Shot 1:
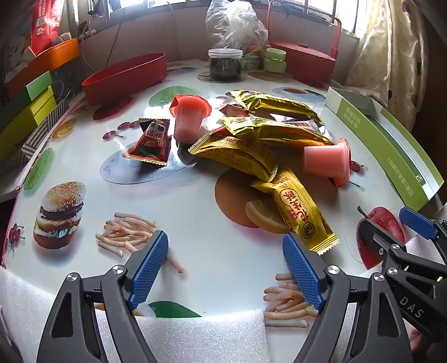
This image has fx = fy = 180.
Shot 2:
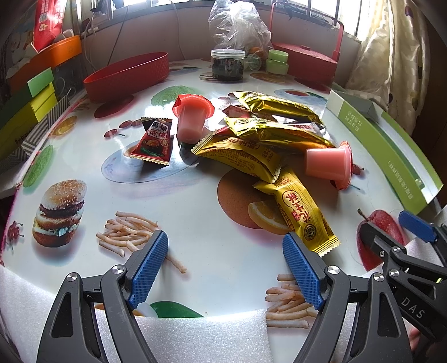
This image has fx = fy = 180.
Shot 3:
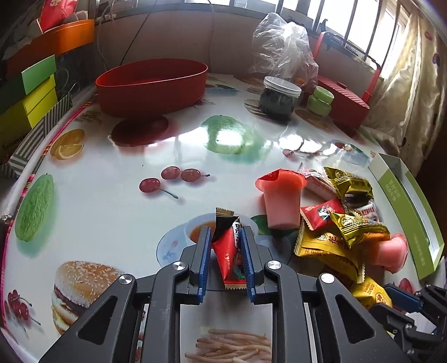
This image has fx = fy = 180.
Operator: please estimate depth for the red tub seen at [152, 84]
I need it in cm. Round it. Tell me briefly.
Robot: Roughly 20 cm from the viewpoint.
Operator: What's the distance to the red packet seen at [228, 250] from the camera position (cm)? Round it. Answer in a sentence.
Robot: The camera is 10 cm from the red packet seen at [228, 250].
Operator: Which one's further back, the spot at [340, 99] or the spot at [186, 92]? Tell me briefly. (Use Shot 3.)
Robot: Looks like the spot at [340, 99].
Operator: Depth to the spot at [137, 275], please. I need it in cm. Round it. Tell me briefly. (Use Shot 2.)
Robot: Roughly 7 cm.
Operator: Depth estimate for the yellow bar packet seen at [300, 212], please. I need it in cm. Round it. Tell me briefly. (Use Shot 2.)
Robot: 11 cm.
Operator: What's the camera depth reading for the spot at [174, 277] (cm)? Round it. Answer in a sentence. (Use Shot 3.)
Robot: I'd say 7 cm.
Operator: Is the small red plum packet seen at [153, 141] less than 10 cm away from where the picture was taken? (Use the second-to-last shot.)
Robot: Nope
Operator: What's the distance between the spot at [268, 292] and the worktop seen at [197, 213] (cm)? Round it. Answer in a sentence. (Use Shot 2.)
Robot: The distance is about 8 cm.
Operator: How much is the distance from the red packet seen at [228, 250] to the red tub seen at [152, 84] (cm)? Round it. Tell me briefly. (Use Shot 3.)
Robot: Straight line: 22 cm.
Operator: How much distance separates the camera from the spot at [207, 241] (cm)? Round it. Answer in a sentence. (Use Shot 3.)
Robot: That's 10 cm.
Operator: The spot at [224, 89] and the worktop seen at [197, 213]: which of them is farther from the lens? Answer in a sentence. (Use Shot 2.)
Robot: It's the spot at [224, 89].
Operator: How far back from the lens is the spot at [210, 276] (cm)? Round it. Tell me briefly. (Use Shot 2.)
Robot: About 10 cm from the camera.
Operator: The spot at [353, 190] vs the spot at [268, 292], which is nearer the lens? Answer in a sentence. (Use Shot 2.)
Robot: That would be the spot at [268, 292].
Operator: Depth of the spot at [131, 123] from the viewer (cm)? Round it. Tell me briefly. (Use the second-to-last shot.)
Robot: About 21 cm from the camera.
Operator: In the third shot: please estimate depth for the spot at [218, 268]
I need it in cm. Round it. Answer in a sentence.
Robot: The camera is 12 cm from the spot at [218, 268].
